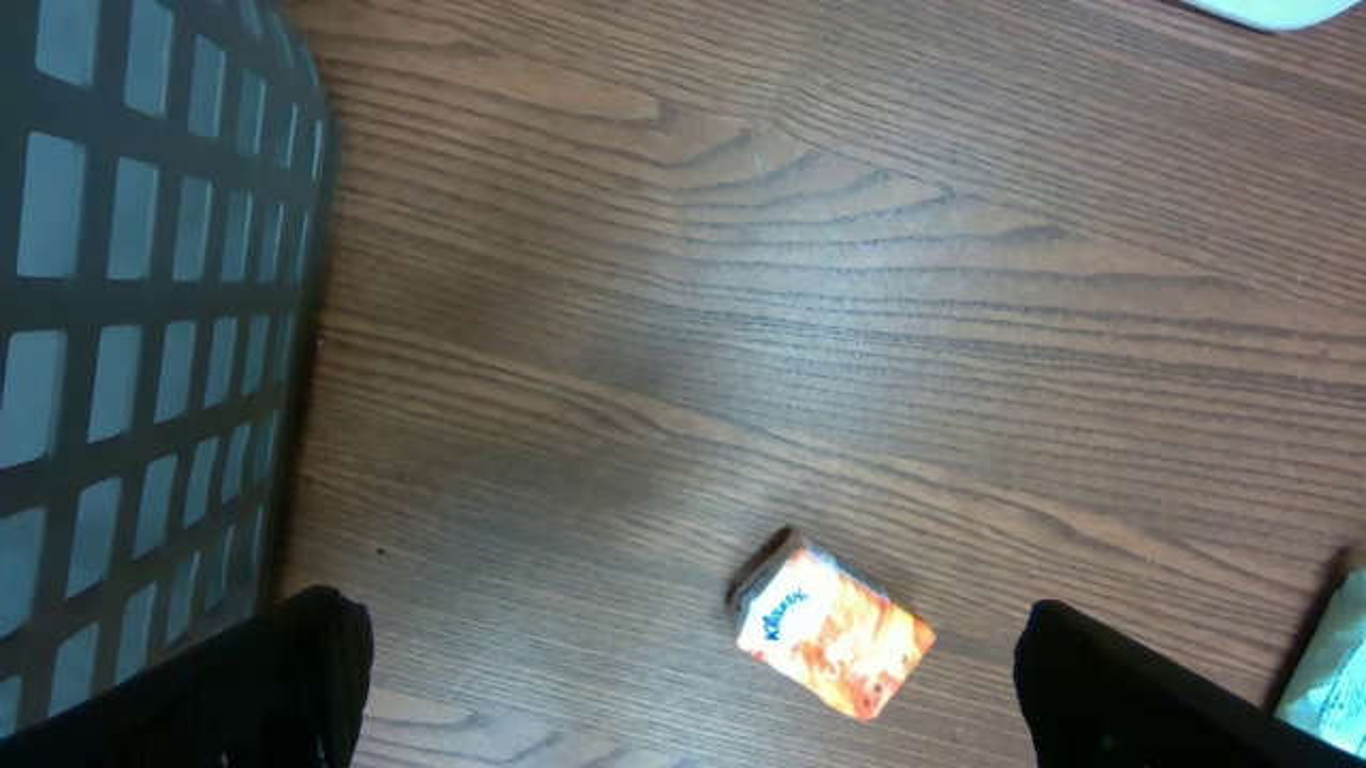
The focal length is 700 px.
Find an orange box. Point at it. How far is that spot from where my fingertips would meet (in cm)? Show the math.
Where the fingertips would meet: pixel (680, 631), depth: about 9.5 cm
Orange box: pixel (822, 626), depth: about 29.4 cm
Forward = object depth - fingertip depth = 29.4 - 9.5 = 19.9 cm
Right of the fingertips: about 5.8 cm
Down from the fingertips: about 6.8 cm
Distance = sqrt(forward^2 + right^2 + down^2) = sqrt(19.9^2 + 5.8^2 + 6.8^2) = 21.8 cm
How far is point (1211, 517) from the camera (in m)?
0.33
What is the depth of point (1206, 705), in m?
0.07
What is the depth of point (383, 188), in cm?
28.9
